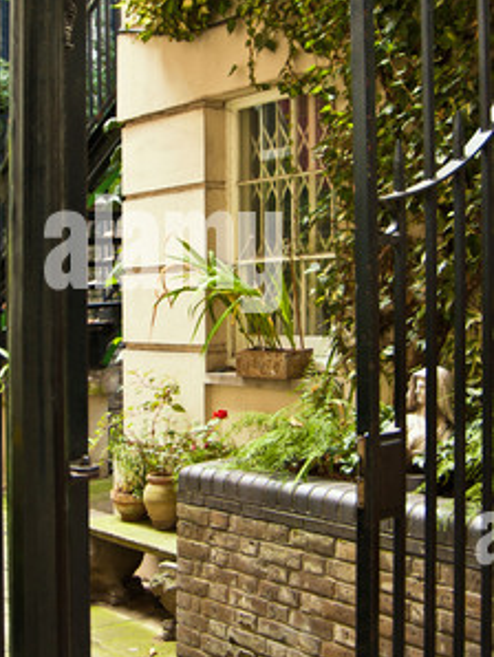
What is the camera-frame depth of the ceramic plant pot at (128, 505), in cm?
615.2
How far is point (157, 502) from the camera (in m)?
5.92
